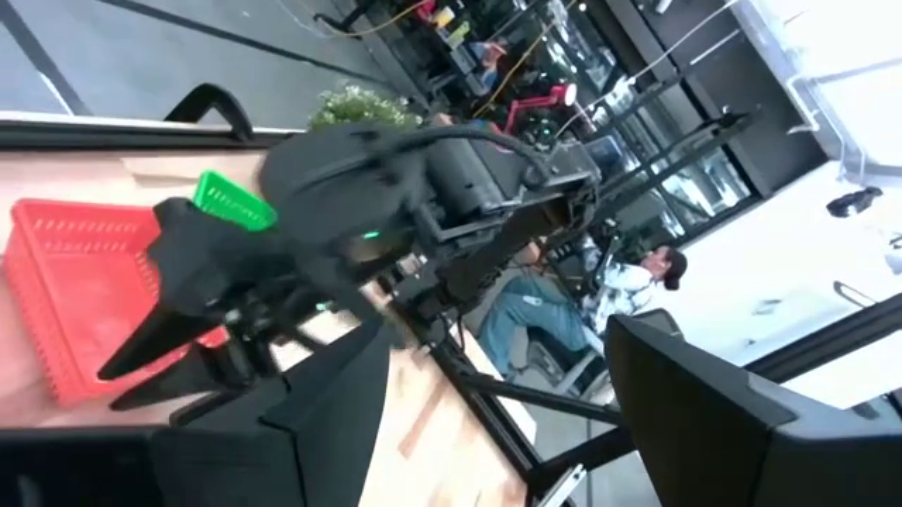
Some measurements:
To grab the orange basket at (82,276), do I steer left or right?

left

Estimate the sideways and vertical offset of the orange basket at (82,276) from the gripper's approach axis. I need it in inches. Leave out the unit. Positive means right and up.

(-13.0, -3.6)

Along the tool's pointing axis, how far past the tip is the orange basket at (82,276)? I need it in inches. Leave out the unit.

10.3

